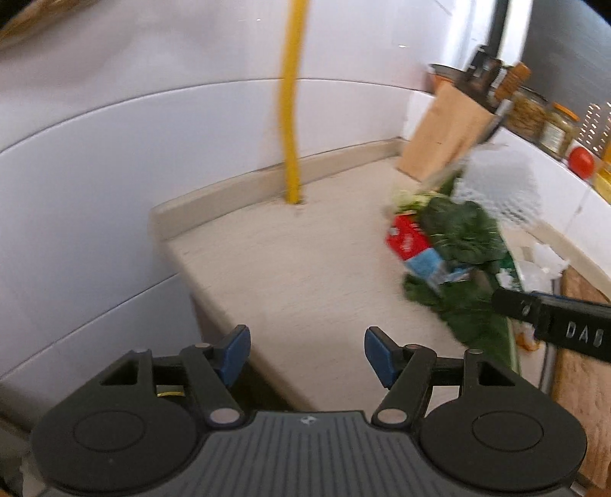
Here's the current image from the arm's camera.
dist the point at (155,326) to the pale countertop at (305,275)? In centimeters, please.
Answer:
Approximately 25.7 centimeters
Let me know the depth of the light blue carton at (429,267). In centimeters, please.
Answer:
Approximately 30.7 centimeters
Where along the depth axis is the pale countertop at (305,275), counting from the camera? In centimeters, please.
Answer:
Approximately 30.5 centimeters
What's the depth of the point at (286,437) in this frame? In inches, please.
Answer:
Approximately 2.0 inches
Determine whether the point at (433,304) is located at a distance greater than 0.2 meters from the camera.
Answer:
Yes
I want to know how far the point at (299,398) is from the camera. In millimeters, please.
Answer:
Approximately 219 millimeters
